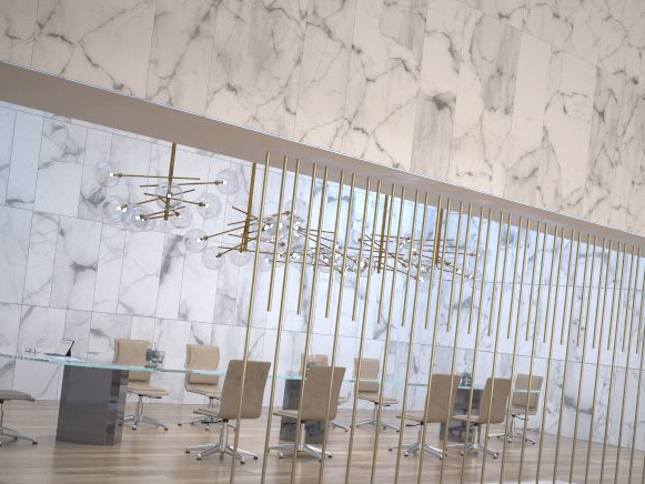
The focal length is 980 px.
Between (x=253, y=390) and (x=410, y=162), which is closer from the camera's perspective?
(x=410, y=162)

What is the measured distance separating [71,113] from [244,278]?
964cm

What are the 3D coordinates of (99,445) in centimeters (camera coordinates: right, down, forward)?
(-218, 200, 973)

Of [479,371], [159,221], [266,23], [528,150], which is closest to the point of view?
[266,23]

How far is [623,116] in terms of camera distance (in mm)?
8254

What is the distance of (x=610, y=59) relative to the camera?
8111 millimetres

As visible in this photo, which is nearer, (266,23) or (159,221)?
(266,23)

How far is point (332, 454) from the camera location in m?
10.8

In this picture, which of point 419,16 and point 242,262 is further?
point 242,262

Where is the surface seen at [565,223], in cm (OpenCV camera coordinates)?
(208, -16, 831)

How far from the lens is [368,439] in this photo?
498 inches

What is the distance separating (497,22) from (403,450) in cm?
622

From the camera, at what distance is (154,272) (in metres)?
14.5

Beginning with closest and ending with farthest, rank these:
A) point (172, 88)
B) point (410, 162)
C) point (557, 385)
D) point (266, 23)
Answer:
point (172, 88) → point (266, 23) → point (410, 162) → point (557, 385)

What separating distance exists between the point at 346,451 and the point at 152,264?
4776 millimetres

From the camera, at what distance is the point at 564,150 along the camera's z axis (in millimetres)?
7726

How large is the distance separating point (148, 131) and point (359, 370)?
209cm

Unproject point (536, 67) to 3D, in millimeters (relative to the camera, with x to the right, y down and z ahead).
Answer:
(1628, -1326, 7481)

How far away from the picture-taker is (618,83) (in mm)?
8202

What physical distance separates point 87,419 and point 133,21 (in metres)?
5.51

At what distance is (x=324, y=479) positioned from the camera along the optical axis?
9003 millimetres

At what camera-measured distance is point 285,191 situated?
16078 millimetres

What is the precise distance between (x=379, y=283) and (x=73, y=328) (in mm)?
5771
